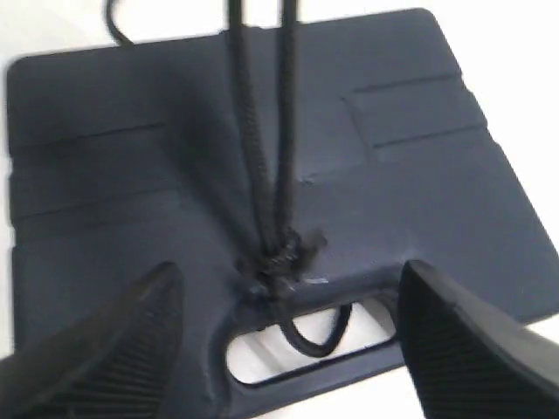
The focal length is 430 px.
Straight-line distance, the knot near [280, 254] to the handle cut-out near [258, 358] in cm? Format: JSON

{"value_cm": 6.8}

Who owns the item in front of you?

I can't tell who owns it from this picture.

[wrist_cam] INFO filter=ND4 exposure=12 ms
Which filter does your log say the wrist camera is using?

The ND4 filter

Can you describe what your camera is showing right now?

A knotted black cord is looped through an opening near the edge of a dark, flat panel on a pale surface, with two blurry dark gripper fingers at the bottom of the view.

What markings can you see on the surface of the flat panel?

It has straight, shallow ridges or grooves running across it.

